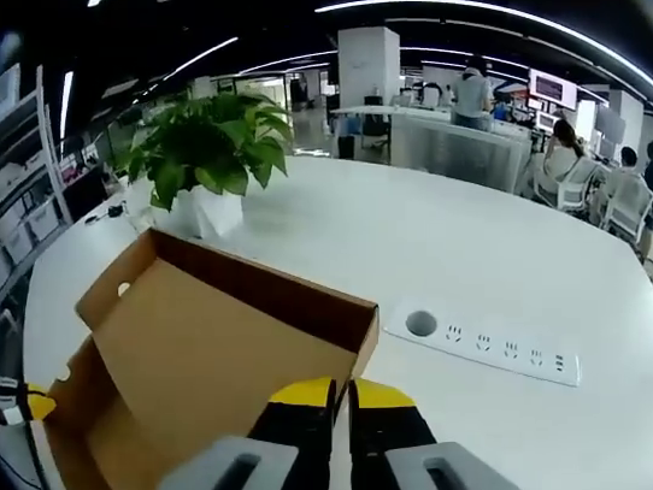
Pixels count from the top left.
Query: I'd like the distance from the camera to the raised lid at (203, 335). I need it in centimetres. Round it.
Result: 18 cm
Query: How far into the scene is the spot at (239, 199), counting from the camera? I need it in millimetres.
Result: 541 mm
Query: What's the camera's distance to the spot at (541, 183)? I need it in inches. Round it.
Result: 61 in
